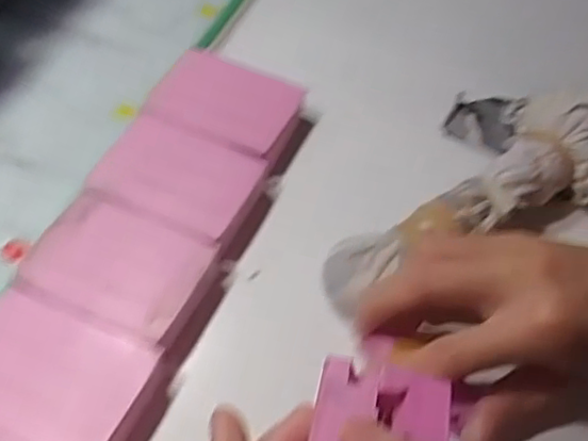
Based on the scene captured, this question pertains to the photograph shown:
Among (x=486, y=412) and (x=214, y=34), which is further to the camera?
(x=214, y=34)

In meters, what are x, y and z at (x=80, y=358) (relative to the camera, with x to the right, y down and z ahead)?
(-0.085, 0.055, 0.273)

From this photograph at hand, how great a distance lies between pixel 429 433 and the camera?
0.215 metres

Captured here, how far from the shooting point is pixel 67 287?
11.52 inches

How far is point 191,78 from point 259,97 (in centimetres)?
3.8

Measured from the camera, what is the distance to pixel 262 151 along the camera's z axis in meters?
0.343

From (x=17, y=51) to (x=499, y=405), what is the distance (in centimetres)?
31.6

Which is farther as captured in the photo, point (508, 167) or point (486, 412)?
point (508, 167)

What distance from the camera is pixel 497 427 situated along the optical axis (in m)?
0.267

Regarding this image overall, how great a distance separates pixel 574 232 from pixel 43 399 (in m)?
0.265

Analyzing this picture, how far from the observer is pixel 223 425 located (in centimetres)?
21.0

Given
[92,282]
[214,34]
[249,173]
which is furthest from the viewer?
[214,34]

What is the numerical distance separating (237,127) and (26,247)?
0.117 meters

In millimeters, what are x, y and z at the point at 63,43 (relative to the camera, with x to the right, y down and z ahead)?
(-133, -102, 395)

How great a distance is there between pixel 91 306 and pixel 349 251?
114 millimetres

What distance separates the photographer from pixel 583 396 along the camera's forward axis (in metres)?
0.289

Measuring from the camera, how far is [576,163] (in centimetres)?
33.3

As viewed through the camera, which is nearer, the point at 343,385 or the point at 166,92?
the point at 343,385

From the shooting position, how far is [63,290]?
0.291 m

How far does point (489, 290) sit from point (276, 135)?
0.467 feet

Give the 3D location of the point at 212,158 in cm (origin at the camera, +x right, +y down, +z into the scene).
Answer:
(-4.1, -3.1, 33.8)

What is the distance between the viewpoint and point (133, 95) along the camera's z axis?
37.3 cm

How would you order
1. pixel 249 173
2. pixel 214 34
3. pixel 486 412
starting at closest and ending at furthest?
pixel 486 412, pixel 249 173, pixel 214 34
